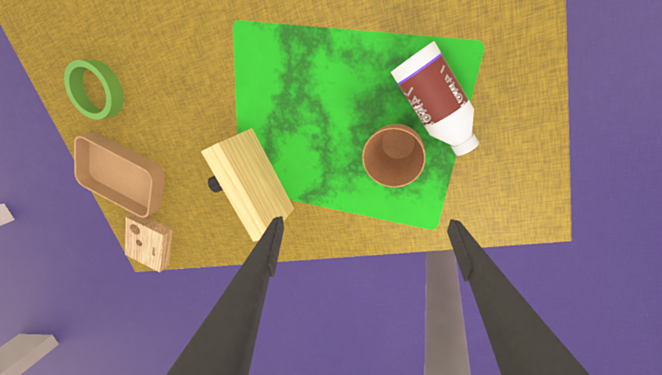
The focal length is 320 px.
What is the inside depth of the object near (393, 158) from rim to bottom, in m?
around 0.071 meters

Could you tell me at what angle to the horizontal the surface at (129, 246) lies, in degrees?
around 0°

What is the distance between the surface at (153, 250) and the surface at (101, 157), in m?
around 0.206 meters

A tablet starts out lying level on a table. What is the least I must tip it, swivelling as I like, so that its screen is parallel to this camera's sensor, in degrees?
around 28°

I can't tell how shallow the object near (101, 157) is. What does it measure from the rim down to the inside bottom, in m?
around 0.027 meters

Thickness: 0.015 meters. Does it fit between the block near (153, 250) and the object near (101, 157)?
yes

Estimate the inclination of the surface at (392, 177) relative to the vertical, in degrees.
around 6°

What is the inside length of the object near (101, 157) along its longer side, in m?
around 0.162 meters

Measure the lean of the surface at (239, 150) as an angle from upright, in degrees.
around 0°

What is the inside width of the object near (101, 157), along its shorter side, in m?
around 0.103 meters

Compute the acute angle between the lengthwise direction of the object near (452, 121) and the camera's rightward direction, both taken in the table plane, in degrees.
around 54°

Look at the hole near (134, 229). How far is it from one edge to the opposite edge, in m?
around 0.024 meters

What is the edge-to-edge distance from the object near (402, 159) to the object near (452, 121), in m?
around 0.012 meters

